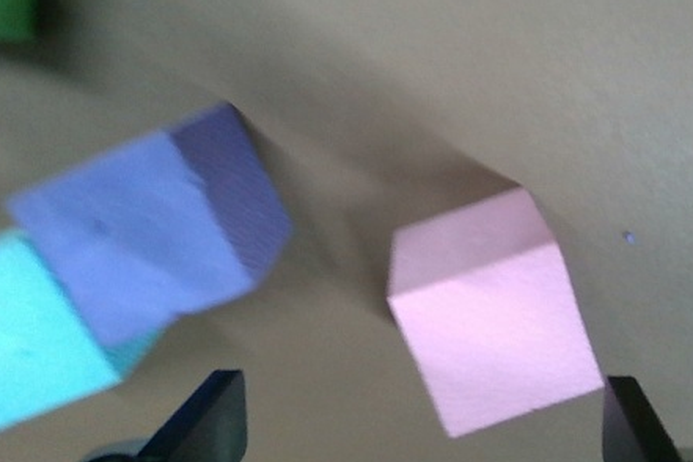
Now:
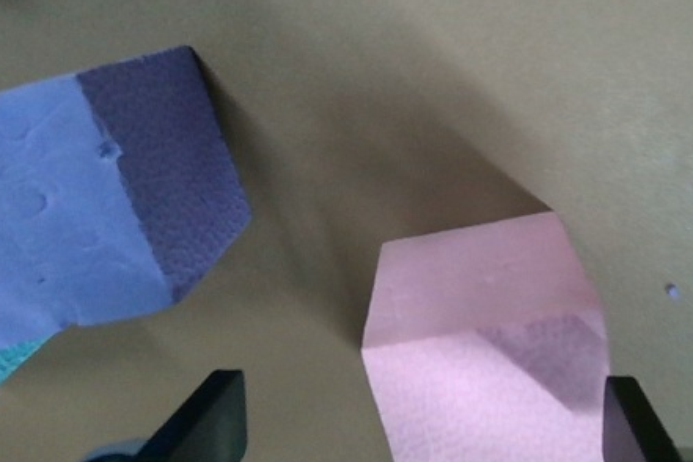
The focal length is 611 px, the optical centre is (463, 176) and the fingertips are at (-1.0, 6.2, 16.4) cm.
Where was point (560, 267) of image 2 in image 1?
[531, 227]
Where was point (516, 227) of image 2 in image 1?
[494, 202]
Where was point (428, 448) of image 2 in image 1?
[449, 369]
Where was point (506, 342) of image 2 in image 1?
[495, 281]
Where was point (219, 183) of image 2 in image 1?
[267, 202]
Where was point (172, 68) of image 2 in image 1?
[220, 119]
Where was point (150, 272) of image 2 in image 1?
[232, 266]
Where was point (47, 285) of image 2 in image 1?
[160, 285]
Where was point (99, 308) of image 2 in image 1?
[199, 298]
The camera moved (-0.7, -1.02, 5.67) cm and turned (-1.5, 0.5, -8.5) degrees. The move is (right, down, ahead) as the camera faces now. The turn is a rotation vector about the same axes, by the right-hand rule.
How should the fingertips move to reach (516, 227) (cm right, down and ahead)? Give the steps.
Same point in image 1: (494, 202)
Lens distortion: small
Corrected for the turn = (494, 202) rotated by (1.5, -0.5, 8.5) degrees = (486, 190)
Parallax in y = 190 - 227 = -37 px
Pixels from centre = 190 - 176 = 14 px
Depth = (focal length × move down - pixels from centre × move ahead) / parallax = (611 × (-1.02) - 14 × 5.67) / (-37) = (-623.22 - 79.38) / (-37) = -702.6 / (-37) = 19.0 cm
Right of the camera = (x - centre x) × depth / focal length = (516 - 463) × 19.0 / 611 = 1.6 cm
Down from the camera = (y - centre y) × depth / focal length = (227 - 176) × 19.0 / 611 = 1.6 cm
Offset = (right, down, depth) - fingertips = (1.6, 1.6, 19.0) - (-1.0, 6.2, 16.4) = (2.6, -4.6, 2.6) cm
Between the fingers? no
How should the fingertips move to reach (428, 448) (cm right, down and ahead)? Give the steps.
Same point in image 1: (449, 369)
Lens distortion: small
Corrected for the turn = (449, 369) rotated by (1.5, -0.5, 8.5) degrees = (417, 347)
Parallax in y = 347 - 448 = -101 px
Pixels from centre = 347 - 176 = 171 px
Depth = (focal length × move down - pixels from centre × move ahead) / parallax = (611 × (-1.02) - 171 × 5.67) / (-101) = (-623.22 - 969.57) / (-101) = -1592.79 / (-101) = 15.8 cm
Right of the camera = (x - centre x) × depth / focal length = (428 - 463) × 15.8 / 611 = -0.9 cm
Down from the camera = (y - centre y) × depth / focal length = (448 - 176) × 15.8 / 611 = 7.0 cm
Offset = (right, down, depth) - fingertips = (-0.9, 7.0, 15.8) - (-1.0, 6.2, 16.4) = (0.1, 0.8, -0.6) cm
Between the fingers? yes
